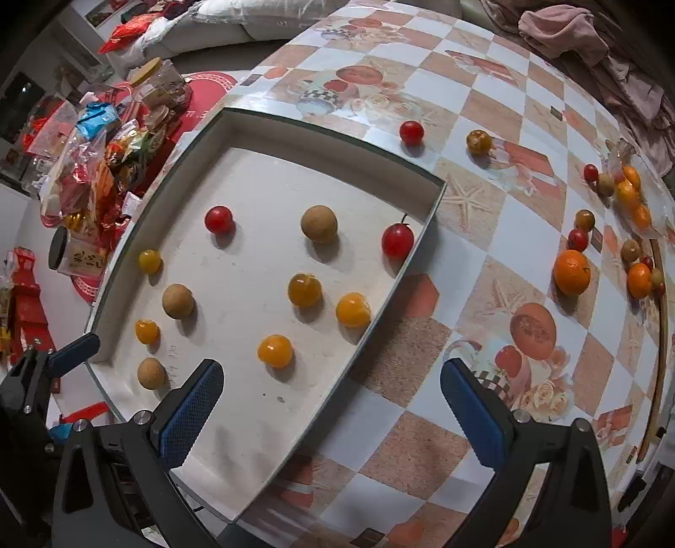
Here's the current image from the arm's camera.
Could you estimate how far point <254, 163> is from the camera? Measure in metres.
Somewhere near 0.204 metres.
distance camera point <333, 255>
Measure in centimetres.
I'd estimate 17.9 centimetres.
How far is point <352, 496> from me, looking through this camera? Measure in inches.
Roughly 6.0 inches.
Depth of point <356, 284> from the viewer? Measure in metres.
It's roughly 0.174 metres from the lens.
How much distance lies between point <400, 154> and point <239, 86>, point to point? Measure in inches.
Close to 8.9 inches.
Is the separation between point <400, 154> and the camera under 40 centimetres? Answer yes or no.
yes
